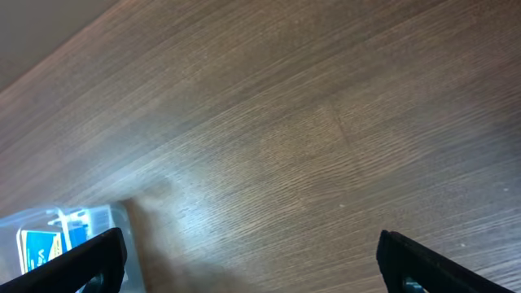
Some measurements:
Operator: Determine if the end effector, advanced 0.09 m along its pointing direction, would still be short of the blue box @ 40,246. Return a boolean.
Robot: true
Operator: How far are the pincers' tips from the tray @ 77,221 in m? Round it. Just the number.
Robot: 0.32
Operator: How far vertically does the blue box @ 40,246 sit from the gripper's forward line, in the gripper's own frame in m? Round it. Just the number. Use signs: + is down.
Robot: +0.16
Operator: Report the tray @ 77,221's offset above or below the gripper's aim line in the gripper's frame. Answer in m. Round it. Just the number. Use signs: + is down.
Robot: +0.14
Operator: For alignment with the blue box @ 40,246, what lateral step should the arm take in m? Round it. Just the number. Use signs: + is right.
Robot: -0.26
